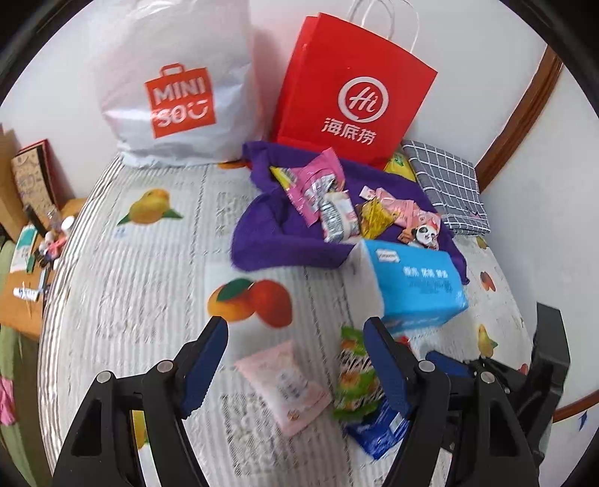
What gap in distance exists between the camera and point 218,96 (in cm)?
22.7

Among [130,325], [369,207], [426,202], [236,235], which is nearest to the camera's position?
[130,325]

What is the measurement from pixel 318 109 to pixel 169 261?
0.986 feet

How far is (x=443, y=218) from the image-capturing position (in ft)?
1.29

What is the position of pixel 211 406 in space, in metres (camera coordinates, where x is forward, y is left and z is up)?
(0.150, 0.067, -0.118)

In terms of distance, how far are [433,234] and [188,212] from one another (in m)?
0.35

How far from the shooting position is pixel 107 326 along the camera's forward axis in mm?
155

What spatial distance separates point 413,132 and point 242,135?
420 mm

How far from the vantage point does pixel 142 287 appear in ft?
0.62

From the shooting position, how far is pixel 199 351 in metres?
0.08

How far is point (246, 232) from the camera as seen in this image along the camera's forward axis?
0.22 meters

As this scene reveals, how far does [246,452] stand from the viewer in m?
0.13

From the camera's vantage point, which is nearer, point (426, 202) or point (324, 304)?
point (324, 304)

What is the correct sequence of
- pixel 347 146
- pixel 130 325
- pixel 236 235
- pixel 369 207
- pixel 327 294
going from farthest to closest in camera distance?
pixel 347 146 → pixel 369 207 → pixel 327 294 → pixel 236 235 → pixel 130 325

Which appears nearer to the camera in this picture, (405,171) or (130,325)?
(130,325)

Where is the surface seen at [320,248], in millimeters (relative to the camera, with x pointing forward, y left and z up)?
(240, -27, 12)

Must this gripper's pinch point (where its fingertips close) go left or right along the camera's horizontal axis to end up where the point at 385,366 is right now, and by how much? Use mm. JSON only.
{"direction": "right", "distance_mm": 38}

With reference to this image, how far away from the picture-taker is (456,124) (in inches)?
16.68

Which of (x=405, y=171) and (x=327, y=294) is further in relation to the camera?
(x=405, y=171)

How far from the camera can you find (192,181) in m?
0.29

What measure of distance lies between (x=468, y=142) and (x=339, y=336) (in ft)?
2.25

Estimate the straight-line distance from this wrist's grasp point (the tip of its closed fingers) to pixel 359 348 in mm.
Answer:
81

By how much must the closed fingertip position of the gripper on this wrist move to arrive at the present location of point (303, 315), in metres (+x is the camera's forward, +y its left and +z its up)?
(0.094, -0.009, -0.020)

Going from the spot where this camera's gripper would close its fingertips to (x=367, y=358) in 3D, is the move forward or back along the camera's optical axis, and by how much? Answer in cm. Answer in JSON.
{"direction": "forward", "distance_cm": 3.5}

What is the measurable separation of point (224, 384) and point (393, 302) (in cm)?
16.3

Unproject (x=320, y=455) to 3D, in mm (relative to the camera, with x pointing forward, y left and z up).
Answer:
(142, -22, -166)

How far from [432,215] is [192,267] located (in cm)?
34.8
